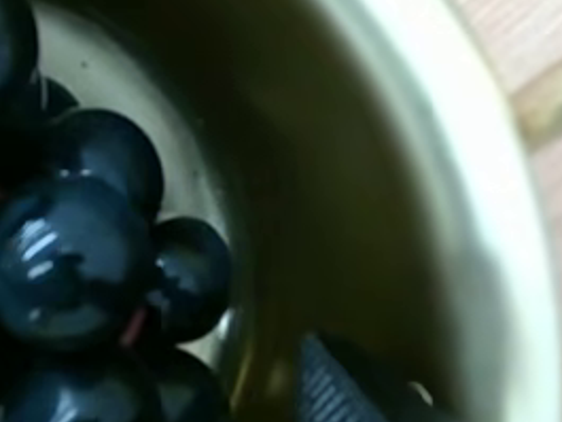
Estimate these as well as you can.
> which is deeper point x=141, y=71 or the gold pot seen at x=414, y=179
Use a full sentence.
Ranking point x=141, y=71 and the gold pot seen at x=414, y=179 by depth, the farther comes out as point x=141, y=71.
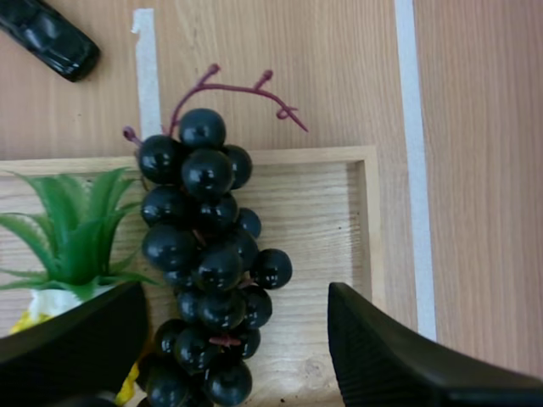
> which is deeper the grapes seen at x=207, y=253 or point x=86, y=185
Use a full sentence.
Ranking the grapes seen at x=207, y=253 and point x=86, y=185 by depth, the farther comes out as point x=86, y=185.
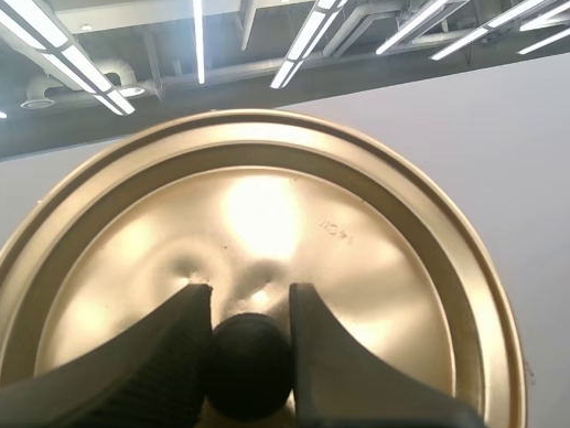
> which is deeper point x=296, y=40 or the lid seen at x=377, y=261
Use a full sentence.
Ranking point x=296, y=40 and the lid seen at x=377, y=261 by depth, the farther comes out as point x=296, y=40.
